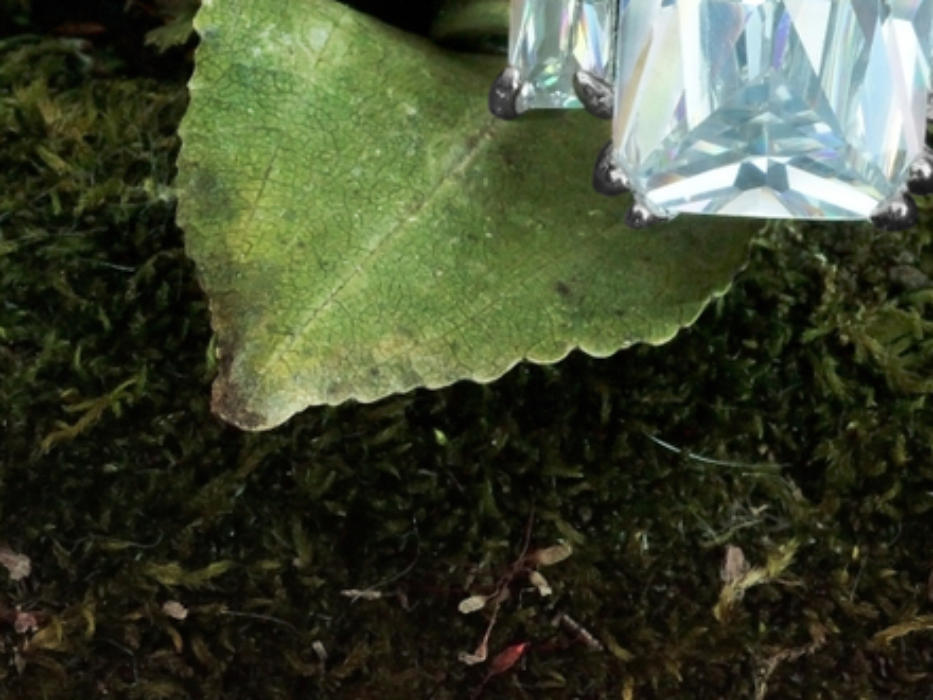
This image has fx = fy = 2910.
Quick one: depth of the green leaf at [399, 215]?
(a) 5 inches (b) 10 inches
a
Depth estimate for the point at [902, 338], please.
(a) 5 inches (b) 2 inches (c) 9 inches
a
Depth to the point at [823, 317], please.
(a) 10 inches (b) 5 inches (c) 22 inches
b
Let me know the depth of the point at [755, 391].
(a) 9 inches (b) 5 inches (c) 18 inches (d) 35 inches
b
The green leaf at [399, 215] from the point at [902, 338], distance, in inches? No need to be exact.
1 inch
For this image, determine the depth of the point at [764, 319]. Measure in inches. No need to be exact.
5 inches
